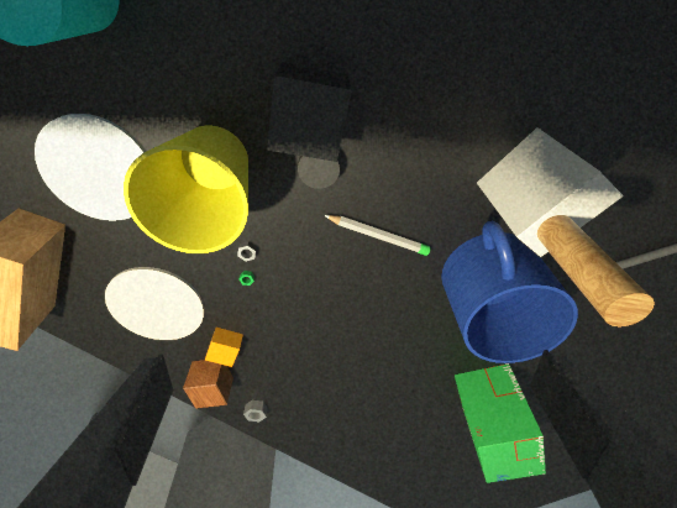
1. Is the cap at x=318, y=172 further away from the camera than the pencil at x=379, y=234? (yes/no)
No.
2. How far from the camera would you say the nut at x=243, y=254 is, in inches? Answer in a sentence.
From the lens, the nut at x=243, y=254 is about 14.5 inches away.
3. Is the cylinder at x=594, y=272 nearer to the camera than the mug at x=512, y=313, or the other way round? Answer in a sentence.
In the depth comparison of the mug at x=512, y=313 and the cylinder at x=594, y=272, the closer one is the cylinder.
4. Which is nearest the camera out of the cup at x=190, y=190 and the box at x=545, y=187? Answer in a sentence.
In this photo, of the cup at x=190, y=190 and the box at x=545, y=187, the one closer to the camera is the box.
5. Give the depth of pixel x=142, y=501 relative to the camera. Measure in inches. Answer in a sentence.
The camera sees pixel x=142, y=501 at a depth of 73.9 inches.
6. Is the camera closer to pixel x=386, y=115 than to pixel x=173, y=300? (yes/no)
Yes.
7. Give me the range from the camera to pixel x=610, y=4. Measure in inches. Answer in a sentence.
The depth at pixel x=610, y=4 is 10.3 inches.
